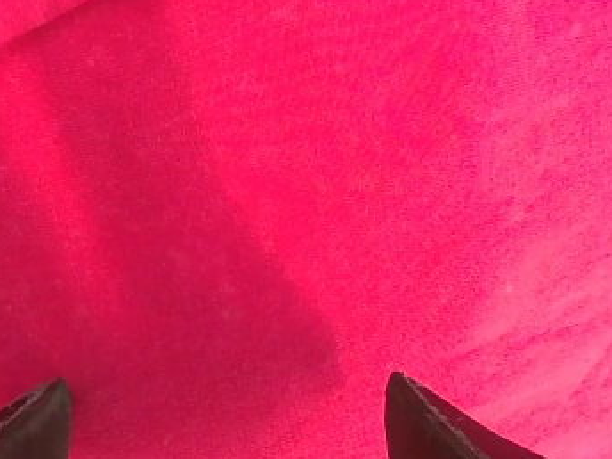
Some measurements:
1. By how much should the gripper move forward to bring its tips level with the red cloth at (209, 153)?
3.2 centimetres
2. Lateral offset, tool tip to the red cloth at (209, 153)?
left by 0.3 centimetres
